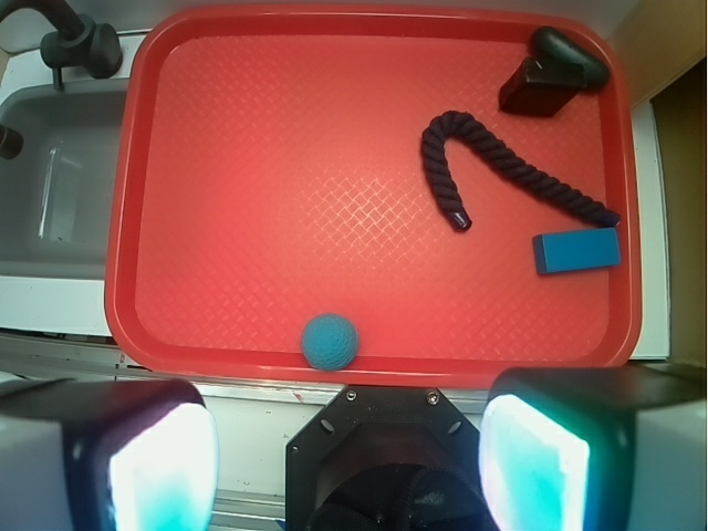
<question>With y pointing up, when moving the mouse from the blue ball to the faucet, is the vertical offset positive or negative?
[A] negative [B] positive</question>
<answer>B</answer>
<question>Is a small leftward camera yaw a good way to centre the red tray at (123, 221)?
[A] no [B] yes</question>
<answer>B</answer>
<question>Suppose the faucet is rotated so it points at the blue block at (575, 250). Does it then point right or left in the camera's view?
[A] right [B] left</question>
<answer>A</answer>
<question>Cutting the photo along a vertical line between the faucet and the blue ball, which half, right or left, would the faucet end up in?
[A] right [B] left</question>
<answer>B</answer>
<question>Scanning this photo from top to bottom, which do you reach first, the faucet or the blue ball?
[A] the blue ball [B] the faucet</question>
<answer>B</answer>
